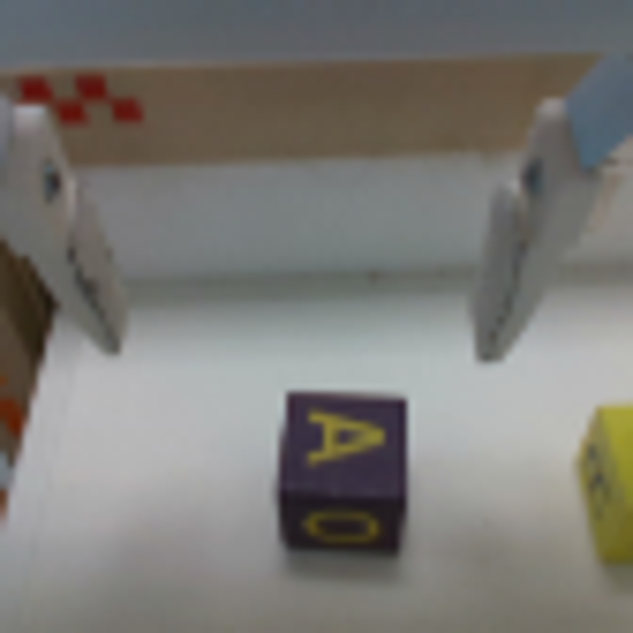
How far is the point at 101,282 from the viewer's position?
0.182 meters

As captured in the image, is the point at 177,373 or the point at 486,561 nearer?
the point at 486,561

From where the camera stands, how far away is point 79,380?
0.929 ft

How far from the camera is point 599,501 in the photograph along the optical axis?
23.4 cm

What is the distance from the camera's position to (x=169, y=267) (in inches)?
12.09

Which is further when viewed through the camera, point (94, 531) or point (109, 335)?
point (94, 531)

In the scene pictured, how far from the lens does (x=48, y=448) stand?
0.265 metres

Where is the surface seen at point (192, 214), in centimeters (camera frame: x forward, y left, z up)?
(28.5, 4.8, 3.7)

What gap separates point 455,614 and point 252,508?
6.9cm

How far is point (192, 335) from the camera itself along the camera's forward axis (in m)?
0.295

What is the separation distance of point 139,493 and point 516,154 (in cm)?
16.7

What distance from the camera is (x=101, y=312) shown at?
18.6 centimetres

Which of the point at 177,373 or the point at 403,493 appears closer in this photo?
the point at 403,493

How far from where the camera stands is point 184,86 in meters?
0.227

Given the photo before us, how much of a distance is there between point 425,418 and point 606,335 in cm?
7.6

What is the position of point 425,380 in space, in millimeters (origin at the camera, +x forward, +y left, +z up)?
(280, -36, -22)

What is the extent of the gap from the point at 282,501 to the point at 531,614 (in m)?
0.079

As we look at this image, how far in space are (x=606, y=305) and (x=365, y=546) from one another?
134 mm

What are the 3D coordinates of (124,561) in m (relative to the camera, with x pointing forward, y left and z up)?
(0.241, 0.060, -0.074)

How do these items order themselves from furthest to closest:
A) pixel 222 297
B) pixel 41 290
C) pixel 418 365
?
1. pixel 41 290
2. pixel 222 297
3. pixel 418 365

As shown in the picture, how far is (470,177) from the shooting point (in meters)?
0.274

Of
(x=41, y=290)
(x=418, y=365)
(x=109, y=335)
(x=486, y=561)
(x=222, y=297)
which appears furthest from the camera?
(x=41, y=290)

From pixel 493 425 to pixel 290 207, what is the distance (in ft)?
0.342
